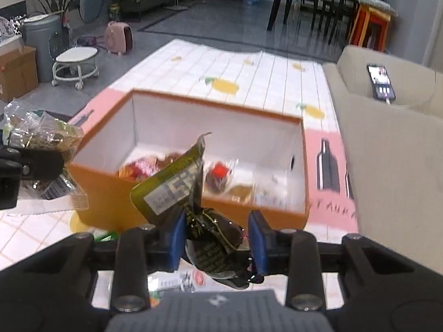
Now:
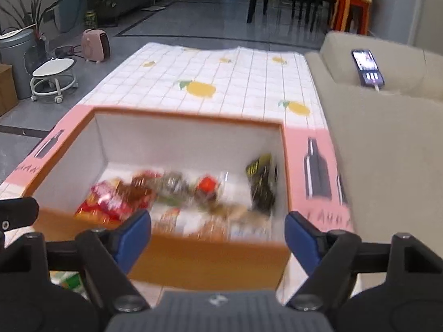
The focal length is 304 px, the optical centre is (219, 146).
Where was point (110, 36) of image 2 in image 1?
[133, 30]
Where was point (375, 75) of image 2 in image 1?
[387, 90]
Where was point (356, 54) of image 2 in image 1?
[371, 69]
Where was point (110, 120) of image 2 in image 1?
[146, 102]
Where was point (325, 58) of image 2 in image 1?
[342, 70]
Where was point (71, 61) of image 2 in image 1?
[95, 50]
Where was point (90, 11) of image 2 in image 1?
[114, 4]
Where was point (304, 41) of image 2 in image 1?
[321, 53]
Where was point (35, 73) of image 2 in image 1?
[58, 59]
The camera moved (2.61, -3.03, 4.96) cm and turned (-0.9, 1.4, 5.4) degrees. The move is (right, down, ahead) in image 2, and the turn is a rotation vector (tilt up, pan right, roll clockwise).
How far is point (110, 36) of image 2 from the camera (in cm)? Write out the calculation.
Same point in image 1: (133, 30)
Lens distortion: too large to triangulate
Depth ≈ 262.4 cm
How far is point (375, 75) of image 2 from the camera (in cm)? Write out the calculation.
Same point in image 1: (387, 90)
Lens distortion: too large to triangulate
Depth ≈ 85.4 cm
